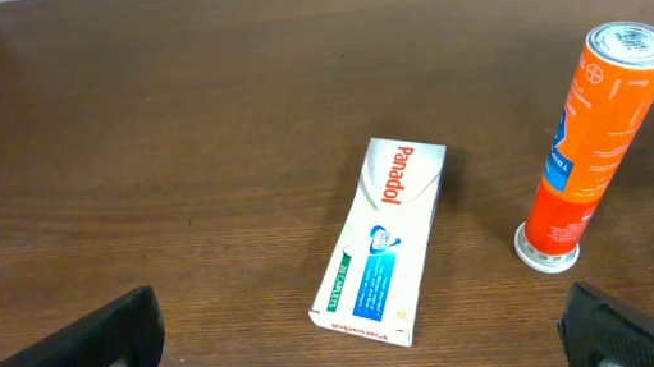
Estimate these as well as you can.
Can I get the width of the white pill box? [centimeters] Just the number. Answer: 4.7
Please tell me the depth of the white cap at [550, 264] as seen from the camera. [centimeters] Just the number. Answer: 22.7
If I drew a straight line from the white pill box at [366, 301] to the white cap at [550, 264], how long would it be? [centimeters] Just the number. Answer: 10.5
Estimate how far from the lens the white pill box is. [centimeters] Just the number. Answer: 20.3
